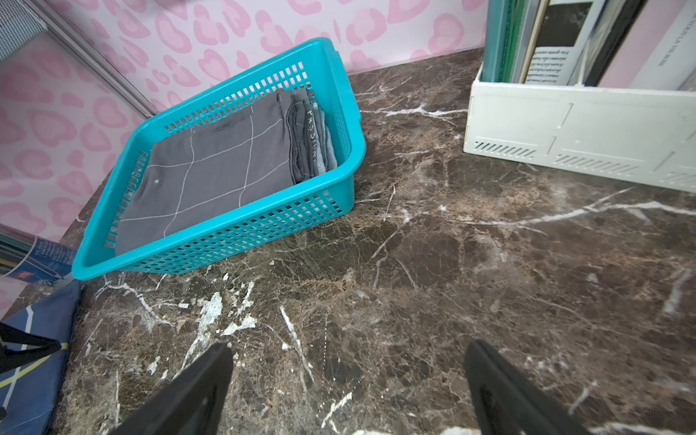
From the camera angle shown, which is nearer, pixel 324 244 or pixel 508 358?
pixel 508 358

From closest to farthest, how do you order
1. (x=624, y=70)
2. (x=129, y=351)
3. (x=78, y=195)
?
(x=624, y=70)
(x=129, y=351)
(x=78, y=195)

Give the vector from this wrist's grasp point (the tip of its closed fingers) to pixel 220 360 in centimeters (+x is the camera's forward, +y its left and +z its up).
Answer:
(-0.8, 4.5, 0.3)

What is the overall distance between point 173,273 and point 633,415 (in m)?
0.482

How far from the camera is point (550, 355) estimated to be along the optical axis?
19.9 centimetres

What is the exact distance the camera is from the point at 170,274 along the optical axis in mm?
373

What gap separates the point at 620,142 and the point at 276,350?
0.383 m

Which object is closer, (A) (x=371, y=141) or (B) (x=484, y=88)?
(B) (x=484, y=88)

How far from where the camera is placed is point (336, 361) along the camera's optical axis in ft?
0.806

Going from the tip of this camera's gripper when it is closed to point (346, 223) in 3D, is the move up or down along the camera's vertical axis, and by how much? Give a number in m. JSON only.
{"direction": "up", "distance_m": 0.044}

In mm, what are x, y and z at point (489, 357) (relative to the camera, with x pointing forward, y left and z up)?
(82, -49, -43)

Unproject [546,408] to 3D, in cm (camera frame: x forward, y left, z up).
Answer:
(6.2, -5.2, -4.6)

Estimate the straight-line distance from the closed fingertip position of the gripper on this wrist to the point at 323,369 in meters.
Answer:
0.178

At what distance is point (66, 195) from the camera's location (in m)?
0.562

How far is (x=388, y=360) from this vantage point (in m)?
0.232

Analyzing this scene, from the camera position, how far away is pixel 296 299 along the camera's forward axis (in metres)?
0.291

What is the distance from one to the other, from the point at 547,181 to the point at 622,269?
0.098 metres

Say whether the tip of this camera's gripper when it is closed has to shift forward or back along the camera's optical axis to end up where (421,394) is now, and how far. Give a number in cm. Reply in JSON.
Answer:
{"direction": "forward", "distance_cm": 11.8}

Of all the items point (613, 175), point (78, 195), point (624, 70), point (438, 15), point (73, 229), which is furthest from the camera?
point (78, 195)

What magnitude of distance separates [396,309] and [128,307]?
398 mm

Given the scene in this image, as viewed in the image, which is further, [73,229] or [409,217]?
[73,229]

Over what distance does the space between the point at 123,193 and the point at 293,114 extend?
262mm

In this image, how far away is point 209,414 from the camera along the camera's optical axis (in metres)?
0.083

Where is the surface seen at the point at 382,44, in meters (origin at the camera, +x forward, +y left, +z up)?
(0.460, -0.070, 0.307)

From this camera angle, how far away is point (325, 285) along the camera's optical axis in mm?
287

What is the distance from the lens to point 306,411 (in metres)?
0.233

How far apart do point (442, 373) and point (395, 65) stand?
45.5cm
